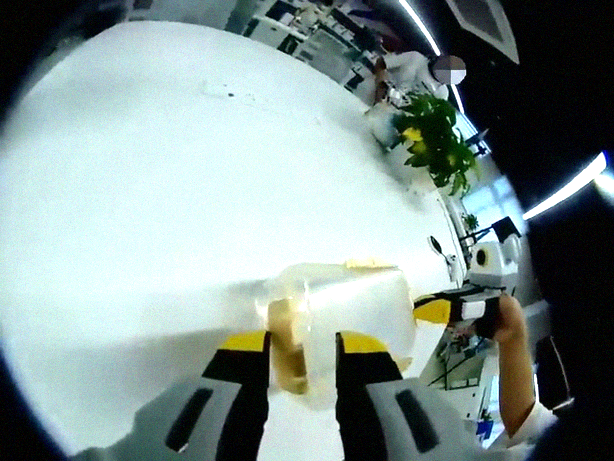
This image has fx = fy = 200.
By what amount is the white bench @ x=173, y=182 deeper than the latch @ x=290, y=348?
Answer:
5.9 cm.
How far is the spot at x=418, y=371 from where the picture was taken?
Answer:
30.5 cm.
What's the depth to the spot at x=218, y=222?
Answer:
18.3 cm.
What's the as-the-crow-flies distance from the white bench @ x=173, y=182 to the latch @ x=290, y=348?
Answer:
17.9 cm.
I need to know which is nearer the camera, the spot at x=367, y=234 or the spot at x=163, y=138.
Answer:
The spot at x=163, y=138.
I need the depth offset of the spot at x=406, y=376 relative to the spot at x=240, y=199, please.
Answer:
6.6 cm.
